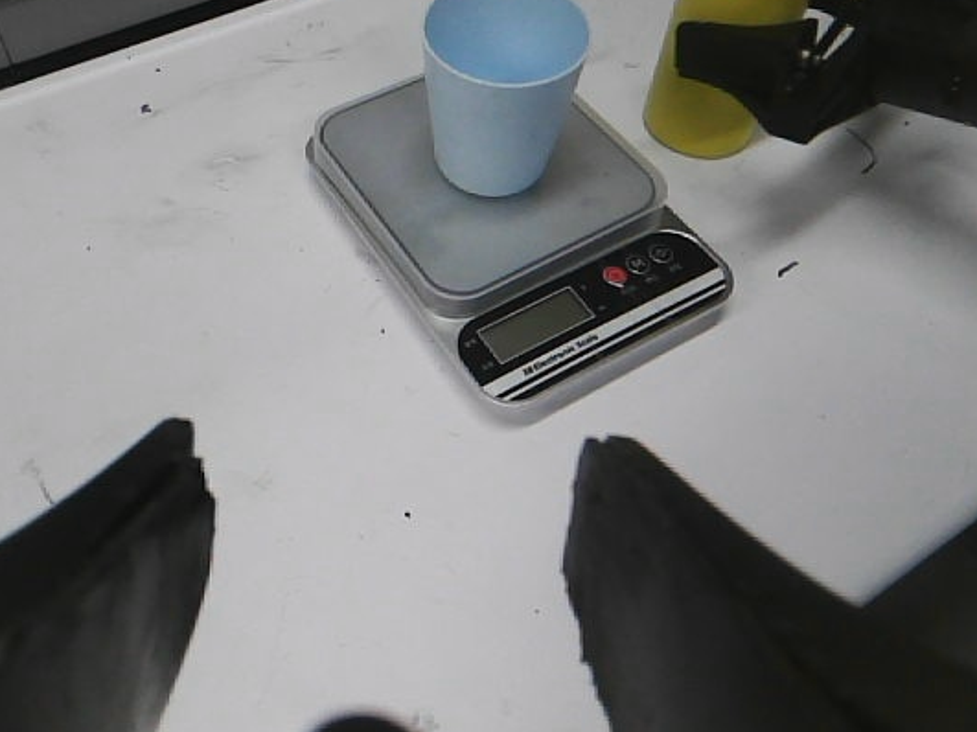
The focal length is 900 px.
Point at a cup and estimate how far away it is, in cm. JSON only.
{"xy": [505, 39], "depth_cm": 43.8}
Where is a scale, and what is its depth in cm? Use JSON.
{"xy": [554, 287], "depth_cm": 43.6}
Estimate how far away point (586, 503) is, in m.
0.113
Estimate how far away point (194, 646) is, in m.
0.355
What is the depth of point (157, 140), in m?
0.528
